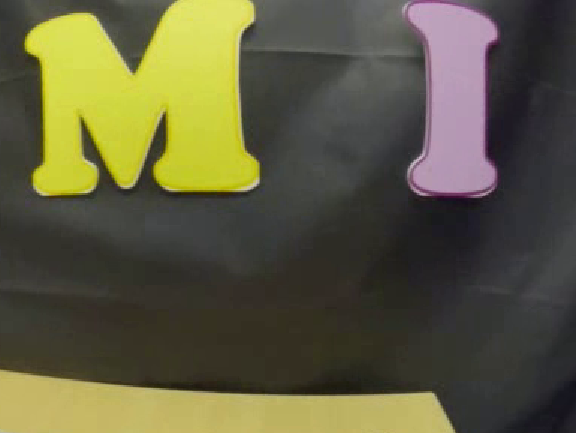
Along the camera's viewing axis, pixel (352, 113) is 26.2 inches out.
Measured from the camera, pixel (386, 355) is 30.1 inches away.
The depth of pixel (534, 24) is 26.3 inches.
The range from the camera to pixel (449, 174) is 27.4 inches.
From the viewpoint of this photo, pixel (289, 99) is 26.0 inches away.
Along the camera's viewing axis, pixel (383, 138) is 26.5 inches out.
